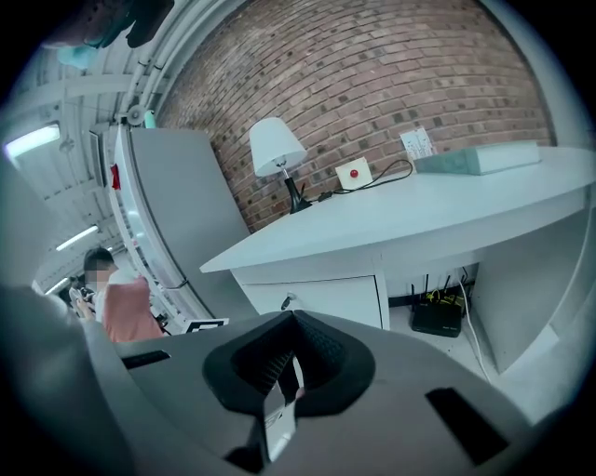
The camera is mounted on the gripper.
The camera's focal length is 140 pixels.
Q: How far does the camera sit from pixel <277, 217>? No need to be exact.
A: roughly 0.79 meters
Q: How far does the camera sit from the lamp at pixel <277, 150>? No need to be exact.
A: roughly 0.38 meters
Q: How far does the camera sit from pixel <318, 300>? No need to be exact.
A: roughly 0.23 meters
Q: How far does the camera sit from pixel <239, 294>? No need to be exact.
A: roughly 0.67 meters
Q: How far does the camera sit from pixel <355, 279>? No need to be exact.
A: roughly 0.19 meters
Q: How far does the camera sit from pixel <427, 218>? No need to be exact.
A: roughly 0.08 meters
